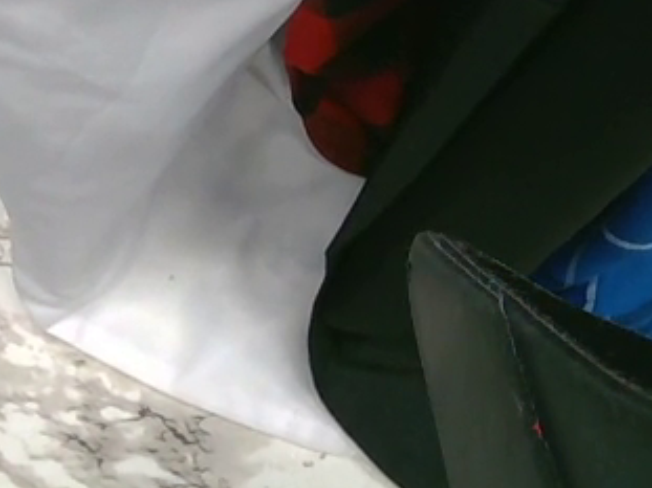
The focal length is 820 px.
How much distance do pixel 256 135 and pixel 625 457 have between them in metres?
0.314

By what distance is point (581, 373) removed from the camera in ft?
0.295

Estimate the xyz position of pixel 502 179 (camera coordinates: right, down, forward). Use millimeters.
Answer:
(48, -18, 234)

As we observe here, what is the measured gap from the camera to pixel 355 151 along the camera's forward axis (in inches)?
14.32

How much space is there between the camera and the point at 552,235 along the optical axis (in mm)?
242

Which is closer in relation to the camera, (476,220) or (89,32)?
(89,32)

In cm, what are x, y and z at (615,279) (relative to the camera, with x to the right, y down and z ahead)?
(12.6, 1.4, 38.7)

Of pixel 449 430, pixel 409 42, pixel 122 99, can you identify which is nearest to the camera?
pixel 449 430

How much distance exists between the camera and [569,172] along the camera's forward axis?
0.724ft

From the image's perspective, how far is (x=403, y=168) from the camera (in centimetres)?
25.6

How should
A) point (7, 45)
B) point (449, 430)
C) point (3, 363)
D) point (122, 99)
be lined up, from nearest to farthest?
point (449, 430) → point (7, 45) → point (122, 99) → point (3, 363)

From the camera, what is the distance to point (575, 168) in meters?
0.218

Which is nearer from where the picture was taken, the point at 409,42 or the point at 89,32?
the point at 89,32

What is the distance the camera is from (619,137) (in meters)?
0.206

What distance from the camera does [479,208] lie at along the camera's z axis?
0.246 m

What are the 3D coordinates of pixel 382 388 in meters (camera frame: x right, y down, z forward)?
(0.023, 0.062, 0.375)

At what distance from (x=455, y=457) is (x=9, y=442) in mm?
281

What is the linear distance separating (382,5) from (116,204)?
110 millimetres

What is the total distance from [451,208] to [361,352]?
0.120 metres

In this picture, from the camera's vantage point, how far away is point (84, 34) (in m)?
0.178

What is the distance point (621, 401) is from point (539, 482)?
2.3 cm

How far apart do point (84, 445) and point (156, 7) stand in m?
0.243

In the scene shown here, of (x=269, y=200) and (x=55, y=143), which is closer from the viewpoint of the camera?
(x=55, y=143)
